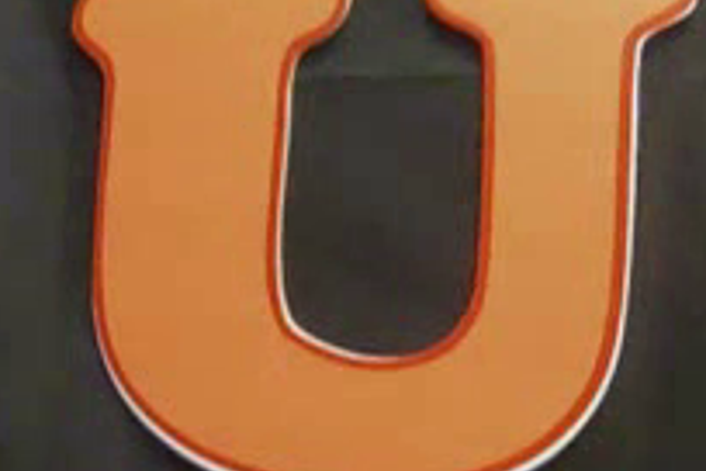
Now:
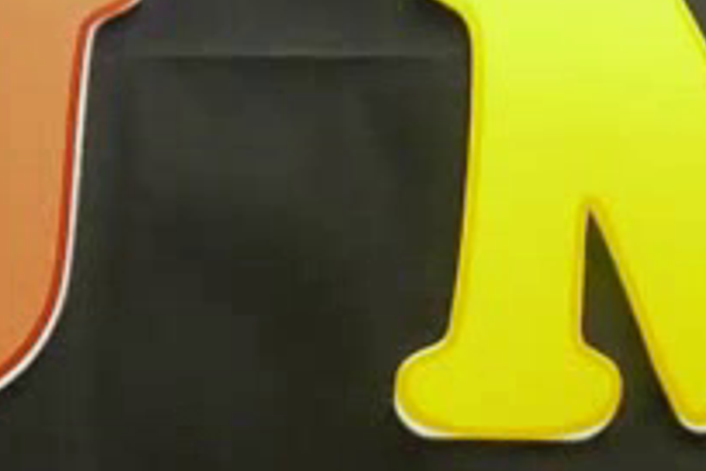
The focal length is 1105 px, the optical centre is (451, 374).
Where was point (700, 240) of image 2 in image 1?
out of view
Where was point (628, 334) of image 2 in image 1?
out of view
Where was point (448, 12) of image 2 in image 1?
out of view
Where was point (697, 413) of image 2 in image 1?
out of view
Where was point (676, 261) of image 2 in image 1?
out of view
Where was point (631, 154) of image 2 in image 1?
out of view
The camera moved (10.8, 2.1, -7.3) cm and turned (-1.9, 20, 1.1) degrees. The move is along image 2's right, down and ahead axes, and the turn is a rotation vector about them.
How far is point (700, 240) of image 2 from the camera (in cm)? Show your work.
Same point in image 1: out of view, so can't triangulate
Estimated depth ≈ 55.5 cm
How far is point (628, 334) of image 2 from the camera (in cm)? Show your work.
Same point in image 1: out of view, so can't triangulate
Estimated depth ≈ 56.2 cm
